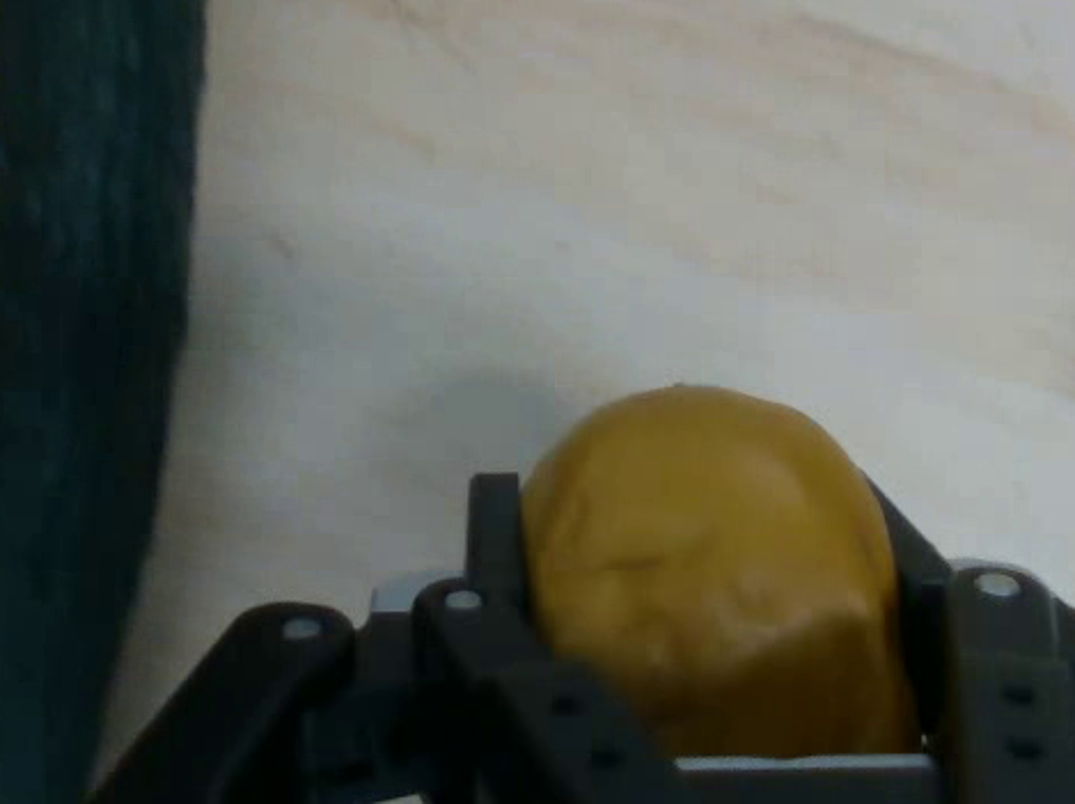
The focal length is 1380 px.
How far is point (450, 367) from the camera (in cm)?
23.8
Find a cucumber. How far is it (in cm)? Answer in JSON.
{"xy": [79, 363], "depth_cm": 21.4}
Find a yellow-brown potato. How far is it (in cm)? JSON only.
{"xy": [702, 573], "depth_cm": 14.8}
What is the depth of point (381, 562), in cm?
23.6
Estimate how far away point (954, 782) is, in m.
0.107
